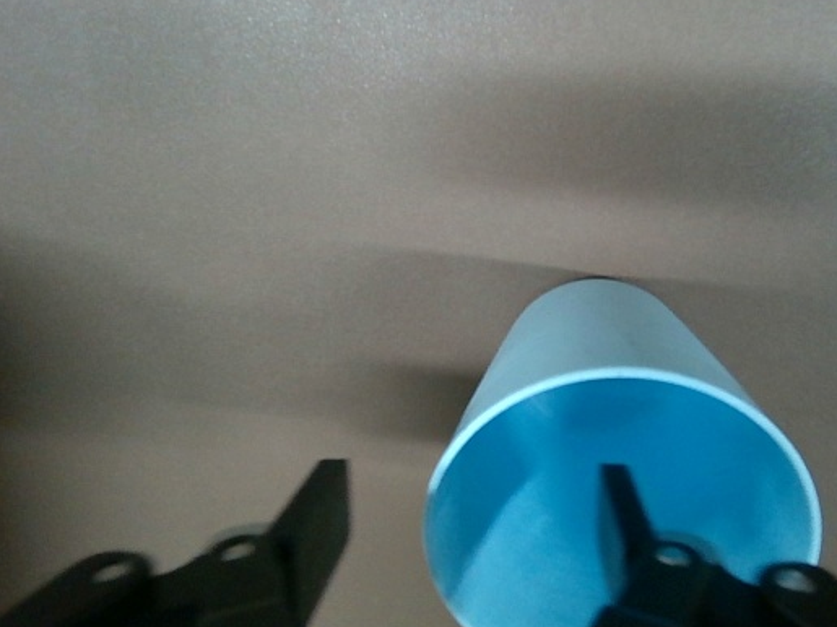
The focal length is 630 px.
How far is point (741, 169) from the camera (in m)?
0.180
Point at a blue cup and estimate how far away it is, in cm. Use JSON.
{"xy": [524, 527], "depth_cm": 16.8}
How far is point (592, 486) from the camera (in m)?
0.188
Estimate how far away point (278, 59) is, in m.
0.179
